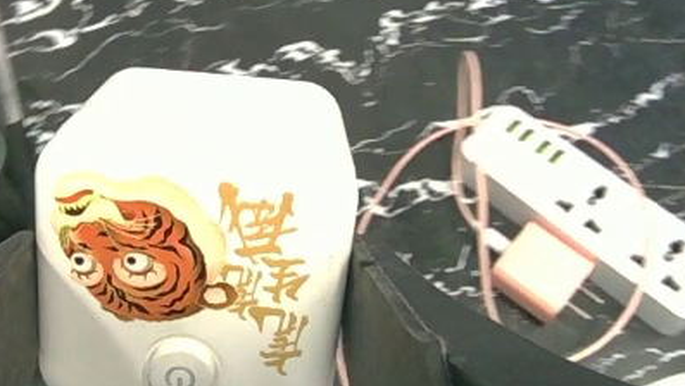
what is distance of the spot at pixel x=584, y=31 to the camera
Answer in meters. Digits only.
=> 0.550
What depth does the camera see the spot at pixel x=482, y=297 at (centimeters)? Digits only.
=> 46.6
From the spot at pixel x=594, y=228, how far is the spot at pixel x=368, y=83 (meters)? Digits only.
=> 0.175
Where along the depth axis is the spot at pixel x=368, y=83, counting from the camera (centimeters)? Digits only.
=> 53.1
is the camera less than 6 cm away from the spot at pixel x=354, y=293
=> no
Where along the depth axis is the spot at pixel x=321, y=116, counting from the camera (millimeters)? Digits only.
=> 139
